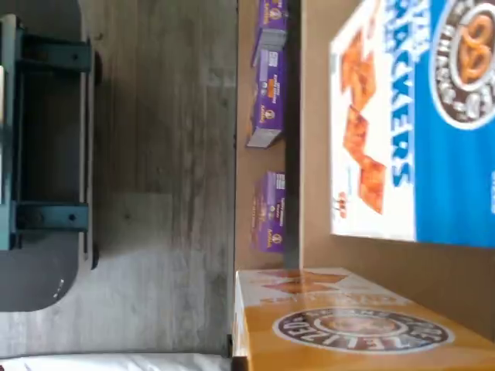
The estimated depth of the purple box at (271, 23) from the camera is 809 millimetres.
